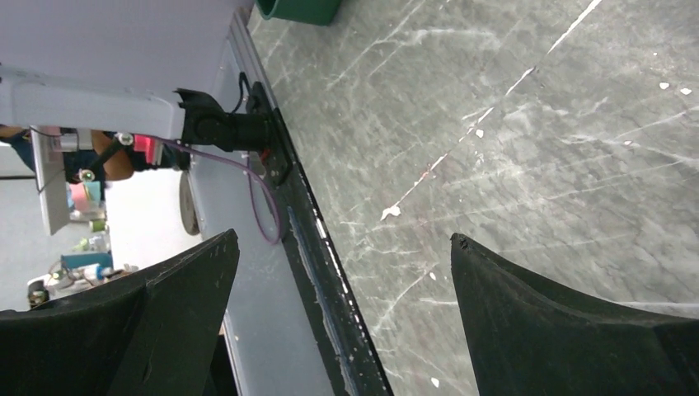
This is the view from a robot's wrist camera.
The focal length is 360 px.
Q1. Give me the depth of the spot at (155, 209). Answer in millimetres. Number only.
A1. 2174

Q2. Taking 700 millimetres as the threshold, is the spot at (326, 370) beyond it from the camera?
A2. no

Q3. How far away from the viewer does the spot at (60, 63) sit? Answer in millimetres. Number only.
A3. 680

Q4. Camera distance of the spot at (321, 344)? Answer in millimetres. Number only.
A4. 514

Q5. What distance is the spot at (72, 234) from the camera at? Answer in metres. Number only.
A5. 2.515

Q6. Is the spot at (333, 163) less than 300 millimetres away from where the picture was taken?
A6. no

